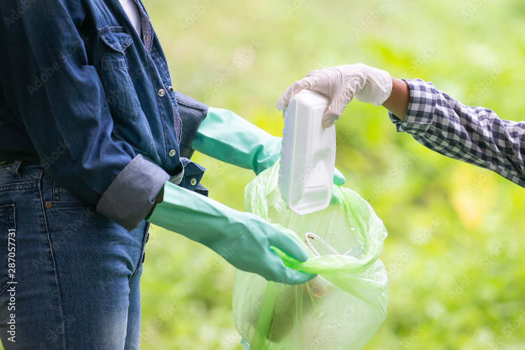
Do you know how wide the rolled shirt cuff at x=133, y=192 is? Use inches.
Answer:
2.5in
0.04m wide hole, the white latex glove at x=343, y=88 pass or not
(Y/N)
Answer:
N
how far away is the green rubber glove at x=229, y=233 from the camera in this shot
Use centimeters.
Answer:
96.3cm
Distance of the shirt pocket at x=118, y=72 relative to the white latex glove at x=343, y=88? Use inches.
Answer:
13.7in
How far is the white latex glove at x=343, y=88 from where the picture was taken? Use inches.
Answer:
43.0in
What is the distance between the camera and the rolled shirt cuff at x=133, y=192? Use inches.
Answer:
36.7in
